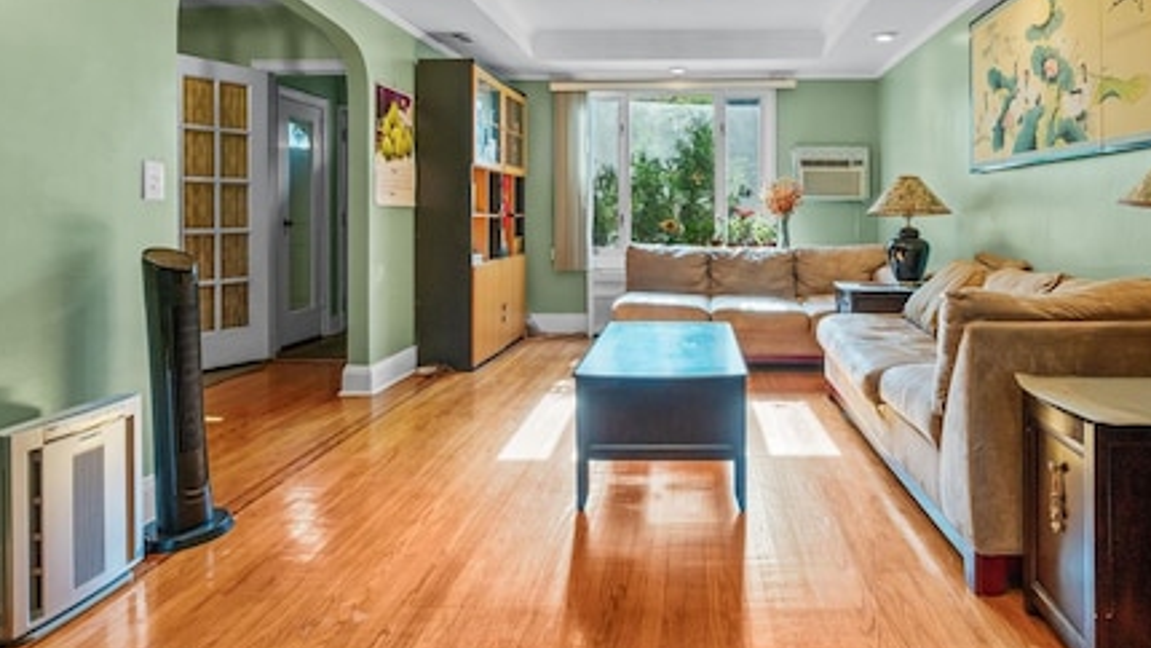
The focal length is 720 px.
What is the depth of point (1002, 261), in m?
4.010
